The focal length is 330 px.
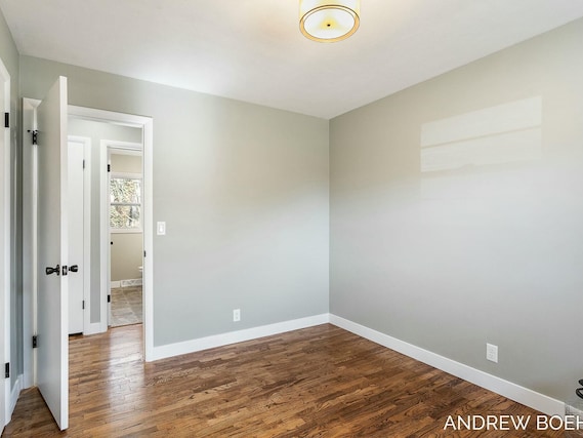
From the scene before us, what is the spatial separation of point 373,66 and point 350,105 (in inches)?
37.0

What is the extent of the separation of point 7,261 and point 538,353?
11.7 feet

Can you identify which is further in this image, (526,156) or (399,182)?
(399,182)

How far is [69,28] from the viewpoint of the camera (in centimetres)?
216

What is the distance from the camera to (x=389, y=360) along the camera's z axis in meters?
3.05

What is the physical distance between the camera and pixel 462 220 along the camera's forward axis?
2.70 meters

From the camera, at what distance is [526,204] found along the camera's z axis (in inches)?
91.1

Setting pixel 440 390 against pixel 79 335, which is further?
pixel 79 335

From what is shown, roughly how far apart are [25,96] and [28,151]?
0.42 metres

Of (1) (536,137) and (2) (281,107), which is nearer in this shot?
(1) (536,137)

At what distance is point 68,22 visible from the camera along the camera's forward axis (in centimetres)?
209

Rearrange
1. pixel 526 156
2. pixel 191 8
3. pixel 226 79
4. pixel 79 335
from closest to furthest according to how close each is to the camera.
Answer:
1. pixel 191 8
2. pixel 526 156
3. pixel 226 79
4. pixel 79 335

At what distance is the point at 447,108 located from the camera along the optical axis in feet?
9.22

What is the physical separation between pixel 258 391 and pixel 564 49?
3.13 m

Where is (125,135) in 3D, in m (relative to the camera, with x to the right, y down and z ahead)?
(-1.99, -1.00, 3.92)

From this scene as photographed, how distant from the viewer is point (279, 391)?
2495mm

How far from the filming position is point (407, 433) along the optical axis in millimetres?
2015

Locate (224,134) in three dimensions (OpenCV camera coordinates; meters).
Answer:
(-0.69, -0.87, 3.40)

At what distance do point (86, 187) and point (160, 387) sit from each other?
7.90 ft

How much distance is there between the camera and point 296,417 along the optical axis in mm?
2163

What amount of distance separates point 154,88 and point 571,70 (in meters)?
3.17

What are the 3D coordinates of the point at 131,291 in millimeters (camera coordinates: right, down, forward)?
(-2837, 1289, 5799)

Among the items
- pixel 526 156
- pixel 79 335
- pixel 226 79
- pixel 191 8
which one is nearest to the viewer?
pixel 191 8
